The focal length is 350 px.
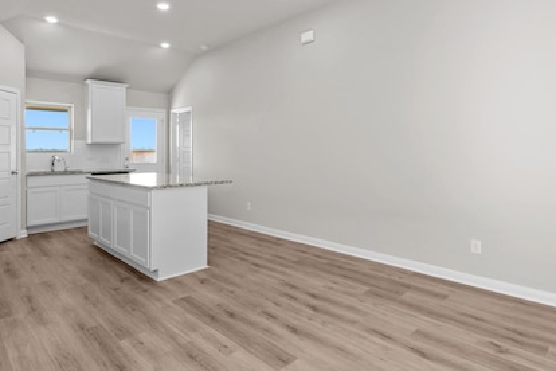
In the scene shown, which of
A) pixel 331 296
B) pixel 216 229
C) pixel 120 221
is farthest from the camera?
pixel 216 229

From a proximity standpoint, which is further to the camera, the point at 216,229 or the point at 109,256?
the point at 216,229

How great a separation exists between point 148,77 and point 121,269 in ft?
14.5

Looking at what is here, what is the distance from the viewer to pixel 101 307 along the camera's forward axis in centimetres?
286

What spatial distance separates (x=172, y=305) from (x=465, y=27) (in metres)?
3.63

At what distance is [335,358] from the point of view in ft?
7.29

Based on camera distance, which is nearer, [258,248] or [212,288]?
[212,288]

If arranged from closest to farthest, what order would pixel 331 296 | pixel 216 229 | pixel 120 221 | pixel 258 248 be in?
1. pixel 331 296
2. pixel 120 221
3. pixel 258 248
4. pixel 216 229

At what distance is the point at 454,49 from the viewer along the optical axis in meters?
3.40

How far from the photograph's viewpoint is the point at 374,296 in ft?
10.4

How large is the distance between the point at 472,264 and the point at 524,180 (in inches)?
35.0

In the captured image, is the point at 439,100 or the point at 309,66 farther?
the point at 309,66

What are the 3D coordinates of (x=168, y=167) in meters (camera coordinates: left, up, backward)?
(2.50, 0.43, -7.87)

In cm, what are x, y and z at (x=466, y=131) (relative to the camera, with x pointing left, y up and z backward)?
(-178, 53, -339)

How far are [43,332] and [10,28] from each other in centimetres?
438

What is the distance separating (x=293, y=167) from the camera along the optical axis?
5.00 meters

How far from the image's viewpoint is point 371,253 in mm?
4177

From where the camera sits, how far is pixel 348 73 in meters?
4.25

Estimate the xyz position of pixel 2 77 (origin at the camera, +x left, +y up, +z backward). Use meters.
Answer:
(3.73, 1.47, -4.50)

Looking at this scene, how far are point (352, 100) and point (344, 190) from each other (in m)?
1.10

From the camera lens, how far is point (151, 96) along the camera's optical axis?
7371 mm

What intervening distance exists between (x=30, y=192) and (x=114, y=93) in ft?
7.66

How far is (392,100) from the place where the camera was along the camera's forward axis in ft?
12.7
